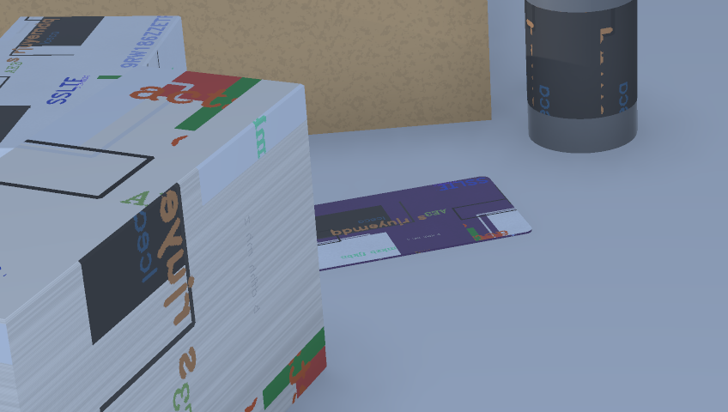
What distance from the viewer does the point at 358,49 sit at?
2.543 feet

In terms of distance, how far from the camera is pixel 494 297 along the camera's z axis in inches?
25.51

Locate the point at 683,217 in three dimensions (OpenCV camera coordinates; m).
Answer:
(0.119, 0.004, 0.696)

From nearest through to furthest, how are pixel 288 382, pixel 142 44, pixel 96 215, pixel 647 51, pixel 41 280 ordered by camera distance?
pixel 41 280 → pixel 96 215 → pixel 288 382 → pixel 142 44 → pixel 647 51

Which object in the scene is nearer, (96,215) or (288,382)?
(96,215)

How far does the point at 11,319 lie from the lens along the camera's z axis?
1.452 feet

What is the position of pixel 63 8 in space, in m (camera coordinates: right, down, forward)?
(-0.122, -0.080, 0.760)

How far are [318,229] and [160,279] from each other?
203 millimetres

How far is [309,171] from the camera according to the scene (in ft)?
1.902

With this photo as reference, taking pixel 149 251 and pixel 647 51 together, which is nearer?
pixel 149 251

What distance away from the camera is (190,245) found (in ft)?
1.695

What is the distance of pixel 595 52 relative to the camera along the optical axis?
0.736 metres

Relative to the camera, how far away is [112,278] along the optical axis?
481mm

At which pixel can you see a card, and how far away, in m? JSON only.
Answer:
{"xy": [414, 221], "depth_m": 0.705}

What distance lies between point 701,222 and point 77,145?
260mm

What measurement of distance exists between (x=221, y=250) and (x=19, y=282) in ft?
0.287

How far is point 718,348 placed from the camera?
1.989 feet

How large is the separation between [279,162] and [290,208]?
1.8 cm
